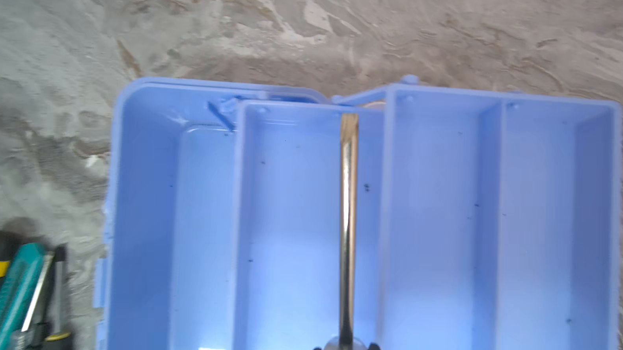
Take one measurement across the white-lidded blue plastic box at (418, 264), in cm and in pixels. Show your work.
Actual size ≈ 31.3 cm
Opposite edges: (99, 264), (618, 264)
Size in the image = 618 − 99 = 519 px
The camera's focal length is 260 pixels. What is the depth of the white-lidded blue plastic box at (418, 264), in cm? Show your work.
Depth = focal length × actual size / size in the image = 260 × 31.3 / 519 = 15.7 cm
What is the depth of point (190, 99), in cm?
19.8
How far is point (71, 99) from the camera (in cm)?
25.4
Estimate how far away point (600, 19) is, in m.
0.28
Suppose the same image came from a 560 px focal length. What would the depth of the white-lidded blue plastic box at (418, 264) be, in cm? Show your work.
Depth = focal length × actual size / size in the image = 560 × 31.3 / 519 = 33.8 cm
